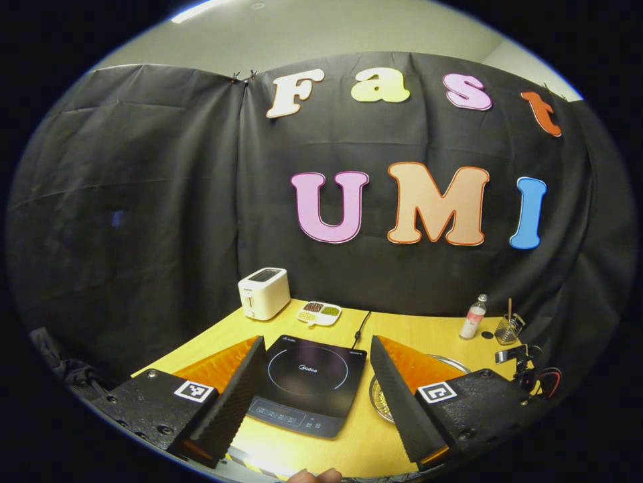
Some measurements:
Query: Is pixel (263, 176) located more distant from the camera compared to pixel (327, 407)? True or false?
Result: True.
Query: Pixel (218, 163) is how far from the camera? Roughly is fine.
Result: Approx. 788 millimeters.
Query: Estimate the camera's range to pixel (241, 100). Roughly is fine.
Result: Approx. 792 millimeters.
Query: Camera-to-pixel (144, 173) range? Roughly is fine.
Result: Approx. 530 millimeters.
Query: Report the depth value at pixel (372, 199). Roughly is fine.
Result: Approx. 692 millimeters.
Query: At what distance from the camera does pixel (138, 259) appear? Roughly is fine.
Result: Approx. 542 millimeters.
